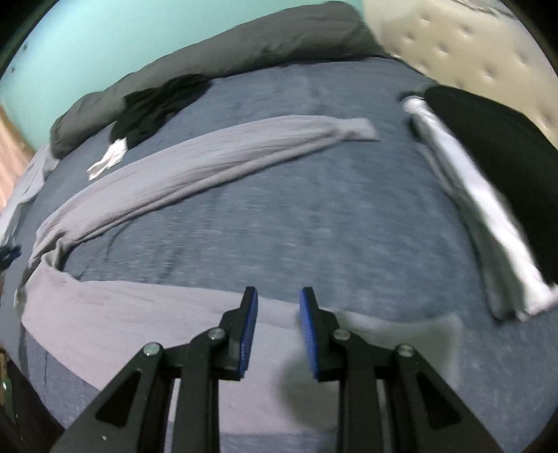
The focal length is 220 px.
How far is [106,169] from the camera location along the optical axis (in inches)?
17.99

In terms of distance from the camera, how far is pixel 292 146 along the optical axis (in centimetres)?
31.7

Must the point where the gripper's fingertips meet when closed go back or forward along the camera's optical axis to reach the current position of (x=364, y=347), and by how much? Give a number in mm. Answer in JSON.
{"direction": "back", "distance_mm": 60}

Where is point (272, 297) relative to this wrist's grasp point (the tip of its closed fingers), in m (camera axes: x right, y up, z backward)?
(-0.007, -0.024, -0.085)

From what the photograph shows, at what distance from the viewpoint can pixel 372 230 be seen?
0.230m

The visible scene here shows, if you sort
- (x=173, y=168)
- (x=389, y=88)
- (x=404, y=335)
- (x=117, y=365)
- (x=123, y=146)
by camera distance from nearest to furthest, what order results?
(x=404, y=335) → (x=117, y=365) → (x=173, y=168) → (x=389, y=88) → (x=123, y=146)

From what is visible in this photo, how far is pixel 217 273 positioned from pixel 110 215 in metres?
0.260

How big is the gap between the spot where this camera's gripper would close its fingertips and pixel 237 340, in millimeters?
56

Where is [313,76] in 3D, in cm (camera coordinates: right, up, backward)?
(11.0, 51.3, -53.0)

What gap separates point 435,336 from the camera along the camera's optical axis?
145 mm

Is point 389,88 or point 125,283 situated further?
point 389,88

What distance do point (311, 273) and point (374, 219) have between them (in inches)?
3.96

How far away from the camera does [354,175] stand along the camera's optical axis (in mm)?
281

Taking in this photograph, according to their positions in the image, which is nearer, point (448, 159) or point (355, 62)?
point (448, 159)

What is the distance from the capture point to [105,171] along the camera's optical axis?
450mm

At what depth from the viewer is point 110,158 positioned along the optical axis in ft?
1.523

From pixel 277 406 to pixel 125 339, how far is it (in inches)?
8.06

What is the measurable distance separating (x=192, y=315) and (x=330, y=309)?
0.471ft

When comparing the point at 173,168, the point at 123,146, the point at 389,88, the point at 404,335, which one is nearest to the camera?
the point at 404,335

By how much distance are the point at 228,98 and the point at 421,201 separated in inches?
22.61

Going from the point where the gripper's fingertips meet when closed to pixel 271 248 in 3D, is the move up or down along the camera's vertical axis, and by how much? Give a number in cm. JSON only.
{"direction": "up", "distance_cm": 2.5}

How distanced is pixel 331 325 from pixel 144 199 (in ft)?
1.147

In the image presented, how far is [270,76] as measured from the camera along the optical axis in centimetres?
58.4

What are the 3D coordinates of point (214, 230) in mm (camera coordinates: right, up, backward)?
(-85, 11, -277)

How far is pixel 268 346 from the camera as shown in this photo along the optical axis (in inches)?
6.97

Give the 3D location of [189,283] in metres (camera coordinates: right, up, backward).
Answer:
(-0.108, -0.055, -0.242)

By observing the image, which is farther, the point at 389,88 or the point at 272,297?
the point at 389,88
